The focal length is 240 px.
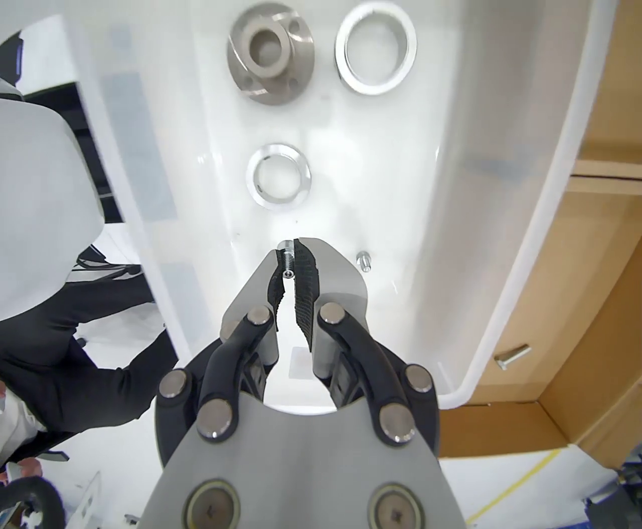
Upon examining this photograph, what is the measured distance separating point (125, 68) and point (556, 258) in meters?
0.349

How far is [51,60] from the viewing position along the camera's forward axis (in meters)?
0.438

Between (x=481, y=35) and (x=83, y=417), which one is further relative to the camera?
(x=83, y=417)

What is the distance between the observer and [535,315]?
24.1 cm

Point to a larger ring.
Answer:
[375,51]

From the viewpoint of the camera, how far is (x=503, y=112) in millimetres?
114

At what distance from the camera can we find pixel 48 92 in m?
0.427

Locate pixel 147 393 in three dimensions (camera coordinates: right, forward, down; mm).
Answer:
(-570, 843, 490)

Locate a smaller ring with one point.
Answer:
(279, 175)

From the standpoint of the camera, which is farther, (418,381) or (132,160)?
(132,160)

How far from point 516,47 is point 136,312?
151.6 cm

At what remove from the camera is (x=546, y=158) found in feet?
0.299

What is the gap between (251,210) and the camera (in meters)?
0.208

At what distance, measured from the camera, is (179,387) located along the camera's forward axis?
0.068 meters

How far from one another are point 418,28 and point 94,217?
1.129 feet

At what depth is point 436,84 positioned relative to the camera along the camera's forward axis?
0.503ft

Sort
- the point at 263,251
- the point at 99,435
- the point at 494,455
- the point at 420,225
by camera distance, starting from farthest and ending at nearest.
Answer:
1. the point at 99,435
2. the point at 494,455
3. the point at 263,251
4. the point at 420,225

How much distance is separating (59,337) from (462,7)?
1071 millimetres

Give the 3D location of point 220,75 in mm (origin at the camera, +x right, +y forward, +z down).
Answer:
(-59, 161, -124)
